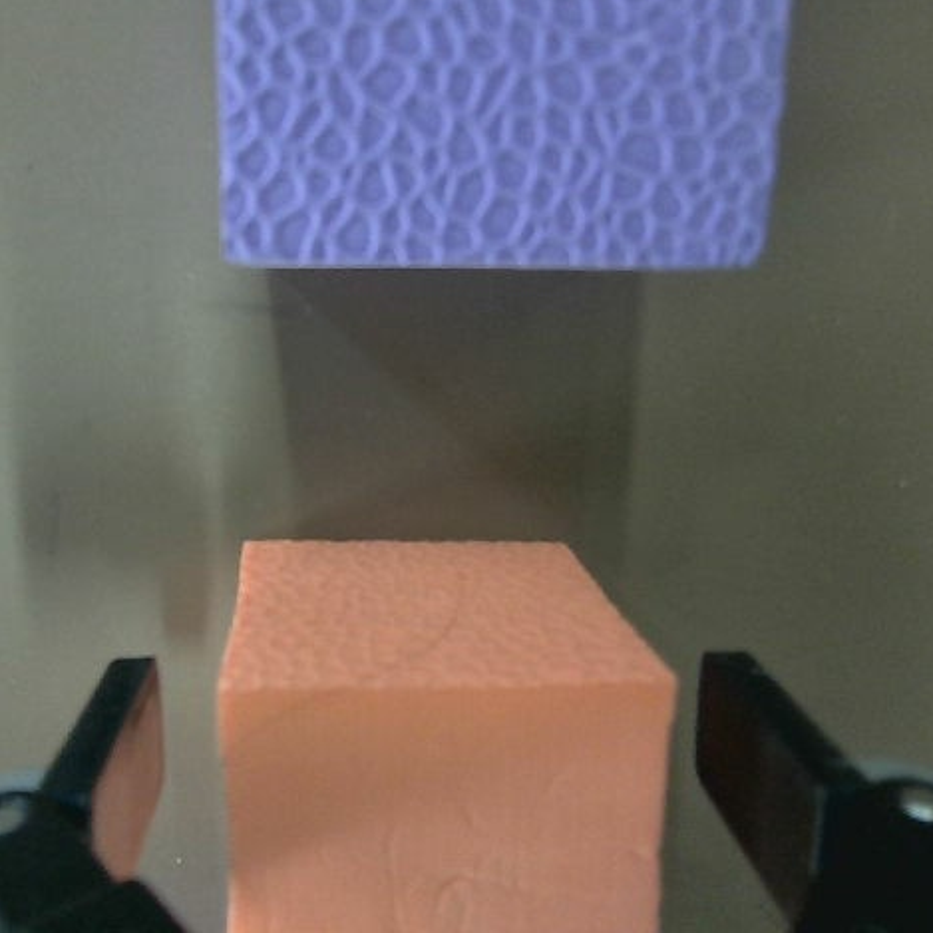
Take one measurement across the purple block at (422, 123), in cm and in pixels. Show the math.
True span ~ 5.6 cm
Endpoints: (221, 123), (776, 123)
Apparent span = 776 - 221 = 555 px
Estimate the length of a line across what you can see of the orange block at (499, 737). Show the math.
True span ~ 5.6 cm
Endpoints: (221, 737), (667, 737)
Apparent span = 667 - 221 = 446 px
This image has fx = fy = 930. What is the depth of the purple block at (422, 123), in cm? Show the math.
Depth = focal length * true span / apparent span = 930 * 5.6 / 555 = 9.4 cm
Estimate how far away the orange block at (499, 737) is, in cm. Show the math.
Depth = focal length * true span / apparent span = 930 * 5.6 / 446 = 11.7 cm
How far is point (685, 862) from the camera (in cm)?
18.8
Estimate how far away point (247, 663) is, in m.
0.121
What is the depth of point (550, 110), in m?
0.093
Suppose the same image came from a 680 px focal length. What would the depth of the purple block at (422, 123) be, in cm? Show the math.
Depth = focal length * true span / apparent span = 680 * 5.6 / 555 = 6.9 cm
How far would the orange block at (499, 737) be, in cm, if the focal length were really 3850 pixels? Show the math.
Depth = focal length * true span / apparent span = 3850 * 5.6 / 446 = 48.3 cm
